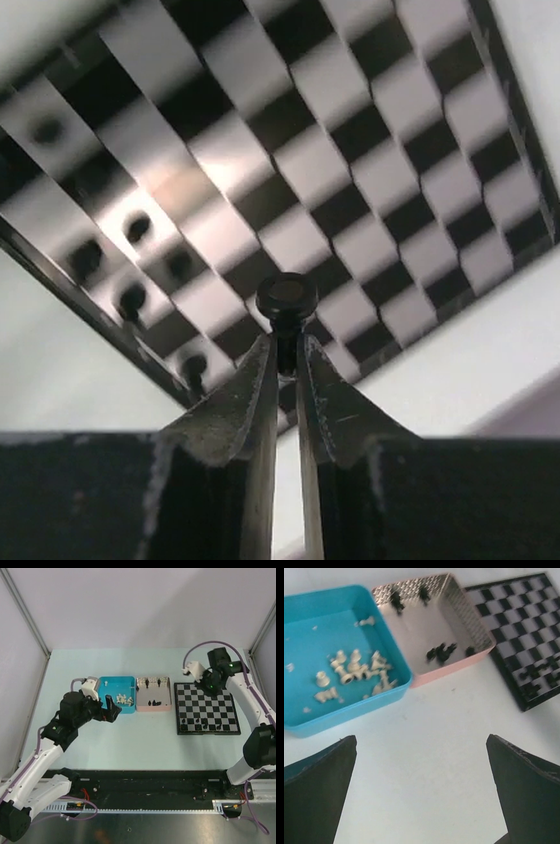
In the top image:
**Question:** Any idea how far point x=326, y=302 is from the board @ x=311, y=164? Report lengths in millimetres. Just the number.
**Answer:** 91

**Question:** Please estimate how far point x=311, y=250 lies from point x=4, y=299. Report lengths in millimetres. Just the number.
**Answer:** 181

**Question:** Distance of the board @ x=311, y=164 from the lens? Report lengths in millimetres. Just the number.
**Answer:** 277

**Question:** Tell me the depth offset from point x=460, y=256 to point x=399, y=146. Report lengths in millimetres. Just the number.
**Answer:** -45

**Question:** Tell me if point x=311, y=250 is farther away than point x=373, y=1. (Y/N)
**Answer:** Y

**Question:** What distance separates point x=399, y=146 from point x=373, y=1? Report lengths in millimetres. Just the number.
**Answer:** 75

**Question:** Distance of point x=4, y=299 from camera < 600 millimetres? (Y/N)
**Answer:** Y

